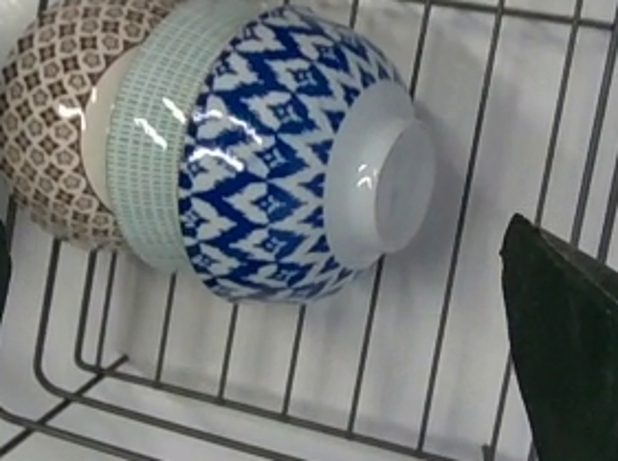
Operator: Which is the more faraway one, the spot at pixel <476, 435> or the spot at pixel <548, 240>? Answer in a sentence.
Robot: Given the spot at pixel <476, 435> and the spot at pixel <548, 240>, the farther one from the lens is the spot at pixel <476, 435>.
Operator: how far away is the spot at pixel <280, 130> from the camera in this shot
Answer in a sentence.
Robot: The spot at pixel <280, 130> has a depth from the camera of 27.8 cm.
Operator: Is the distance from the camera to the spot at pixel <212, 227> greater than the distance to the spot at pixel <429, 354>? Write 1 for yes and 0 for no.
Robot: 0
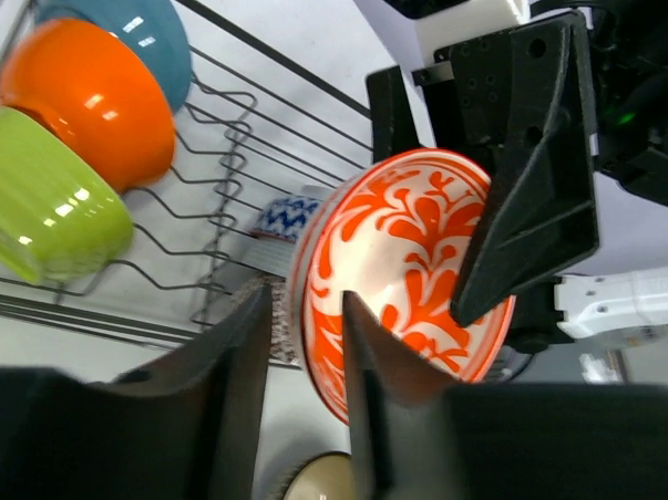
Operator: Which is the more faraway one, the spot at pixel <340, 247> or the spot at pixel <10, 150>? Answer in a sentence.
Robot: Given the spot at pixel <340, 247> and the spot at pixel <10, 150>, the farther one from the lens is the spot at pixel <10, 150>.
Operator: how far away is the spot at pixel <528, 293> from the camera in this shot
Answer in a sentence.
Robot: The spot at pixel <528, 293> has a depth from the camera of 52.6 cm.
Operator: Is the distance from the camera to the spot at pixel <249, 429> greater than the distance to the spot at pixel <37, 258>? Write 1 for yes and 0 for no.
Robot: 0
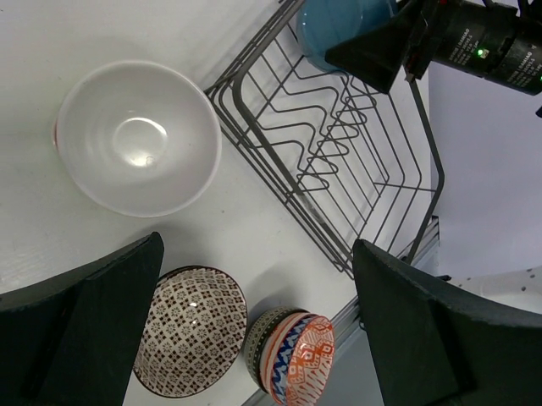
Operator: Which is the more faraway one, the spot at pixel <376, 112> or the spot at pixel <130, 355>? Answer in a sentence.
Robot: Given the spot at pixel <376, 112> and the spot at pixel <130, 355>, the farther one from the lens is the spot at pixel <376, 112>.
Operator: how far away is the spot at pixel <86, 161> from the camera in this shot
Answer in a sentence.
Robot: The spot at pixel <86, 161> has a depth from the camera of 25.8 cm.
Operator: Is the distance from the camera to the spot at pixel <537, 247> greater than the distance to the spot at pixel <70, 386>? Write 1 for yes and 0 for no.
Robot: 1
